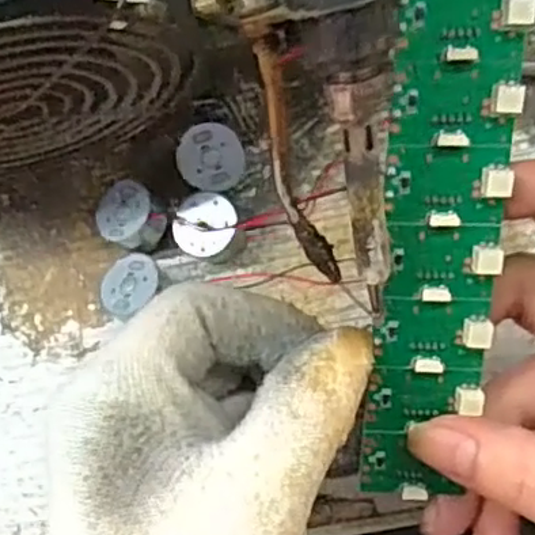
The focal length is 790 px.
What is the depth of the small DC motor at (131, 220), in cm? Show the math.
Endpoints: (94, 216), (167, 216)
Real size: about 2.7 cm
Apparent size = 167 - 94 = 73 px
Distance = focal length * real size / apparent size = 790 * 2.7 / 73 = 29.2 cm
